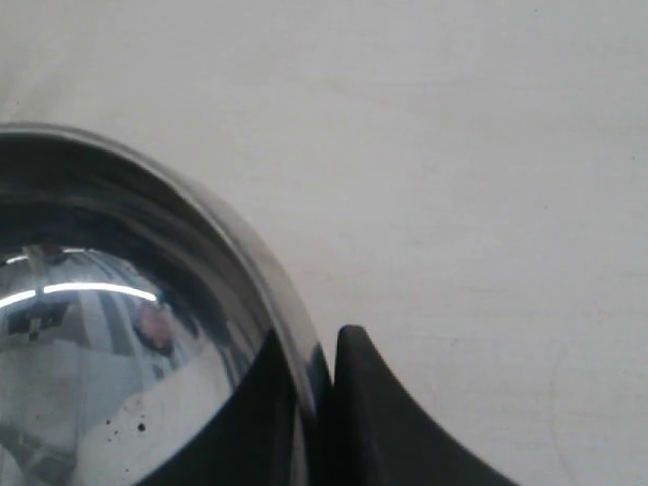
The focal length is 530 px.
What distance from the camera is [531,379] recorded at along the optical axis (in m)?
0.148

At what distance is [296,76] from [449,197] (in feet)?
0.229

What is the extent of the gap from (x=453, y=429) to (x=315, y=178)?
8.7 cm

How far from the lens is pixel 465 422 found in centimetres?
14.8

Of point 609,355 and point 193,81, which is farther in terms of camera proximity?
point 193,81

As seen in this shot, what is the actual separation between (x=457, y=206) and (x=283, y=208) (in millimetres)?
56

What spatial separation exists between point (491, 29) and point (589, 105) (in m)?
0.041

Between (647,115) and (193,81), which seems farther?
(193,81)

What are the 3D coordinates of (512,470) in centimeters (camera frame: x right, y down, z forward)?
(5.0, 6.0, 14.4)

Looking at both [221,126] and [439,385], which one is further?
[221,126]

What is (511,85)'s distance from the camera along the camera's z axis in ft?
0.559

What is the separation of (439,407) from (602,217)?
0.072m

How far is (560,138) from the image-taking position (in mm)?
163

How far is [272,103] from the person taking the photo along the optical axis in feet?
0.608

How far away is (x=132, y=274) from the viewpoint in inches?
6.11

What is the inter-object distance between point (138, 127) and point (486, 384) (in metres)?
0.146

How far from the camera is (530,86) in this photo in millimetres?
169

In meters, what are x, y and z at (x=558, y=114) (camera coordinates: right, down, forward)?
(0.073, -0.040, 0.165)

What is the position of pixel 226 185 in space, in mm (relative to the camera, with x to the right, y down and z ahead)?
(-33, -20, 180)

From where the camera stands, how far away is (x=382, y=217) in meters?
0.167

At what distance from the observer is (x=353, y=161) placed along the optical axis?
17.4 cm
